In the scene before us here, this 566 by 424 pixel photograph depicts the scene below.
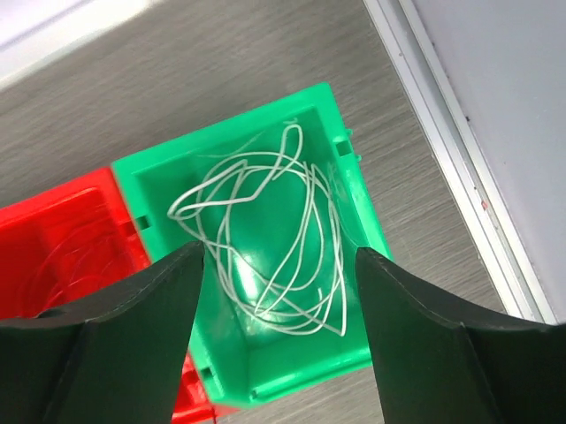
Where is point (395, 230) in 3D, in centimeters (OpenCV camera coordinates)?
(8.3, 1.5, 25.9)

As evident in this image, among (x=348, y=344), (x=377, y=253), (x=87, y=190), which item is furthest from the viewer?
(x=348, y=344)

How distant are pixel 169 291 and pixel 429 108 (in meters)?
0.239

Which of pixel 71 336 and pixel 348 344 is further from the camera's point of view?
pixel 348 344

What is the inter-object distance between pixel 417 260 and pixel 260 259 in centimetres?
11.9

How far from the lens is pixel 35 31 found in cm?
25.7

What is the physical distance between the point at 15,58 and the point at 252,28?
0.597 ft

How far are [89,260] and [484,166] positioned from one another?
322 mm

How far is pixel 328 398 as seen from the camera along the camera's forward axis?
0.272 m

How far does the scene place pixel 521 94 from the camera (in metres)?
0.216

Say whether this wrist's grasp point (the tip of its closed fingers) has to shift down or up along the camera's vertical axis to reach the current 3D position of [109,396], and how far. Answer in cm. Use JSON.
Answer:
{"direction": "down", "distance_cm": 2.1}

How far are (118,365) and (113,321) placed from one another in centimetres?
1.0

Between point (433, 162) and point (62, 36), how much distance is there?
294 mm

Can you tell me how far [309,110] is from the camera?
0.177 m

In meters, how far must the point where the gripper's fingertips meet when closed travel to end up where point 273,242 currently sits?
0.108

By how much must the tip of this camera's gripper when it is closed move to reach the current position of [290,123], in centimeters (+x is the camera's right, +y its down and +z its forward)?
(0.6, -6.5, 3.6)

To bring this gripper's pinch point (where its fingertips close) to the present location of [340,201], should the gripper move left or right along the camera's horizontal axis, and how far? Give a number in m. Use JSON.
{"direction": "right", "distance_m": 0.037}

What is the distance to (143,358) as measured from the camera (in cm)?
8.6

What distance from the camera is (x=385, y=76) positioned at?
0.249 m

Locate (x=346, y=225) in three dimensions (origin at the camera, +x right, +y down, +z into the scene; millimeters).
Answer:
(39, 9, 221)

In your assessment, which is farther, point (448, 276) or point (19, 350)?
point (448, 276)

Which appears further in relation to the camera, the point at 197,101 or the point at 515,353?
the point at 197,101

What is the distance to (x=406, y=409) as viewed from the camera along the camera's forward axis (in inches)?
3.46

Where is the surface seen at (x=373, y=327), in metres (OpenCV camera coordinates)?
(0.030, 0.039, 0.117)

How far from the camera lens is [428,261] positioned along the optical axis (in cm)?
26.1

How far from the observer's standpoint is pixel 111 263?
0.856 ft

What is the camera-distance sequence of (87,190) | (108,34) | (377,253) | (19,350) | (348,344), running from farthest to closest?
(108,34), (348,344), (87,190), (377,253), (19,350)
